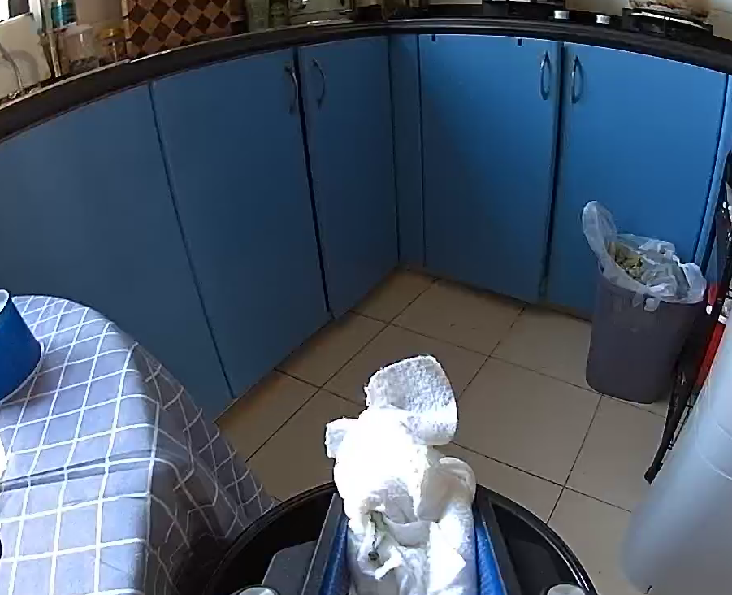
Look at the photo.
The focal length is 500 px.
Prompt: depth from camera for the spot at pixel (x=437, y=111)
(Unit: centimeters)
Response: 124.2

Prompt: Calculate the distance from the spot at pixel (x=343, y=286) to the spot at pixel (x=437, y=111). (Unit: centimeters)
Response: 52.9

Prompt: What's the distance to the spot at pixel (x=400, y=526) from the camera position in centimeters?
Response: 10.2

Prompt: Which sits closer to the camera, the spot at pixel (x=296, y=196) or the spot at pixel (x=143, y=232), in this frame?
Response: spot at pixel (x=143, y=232)

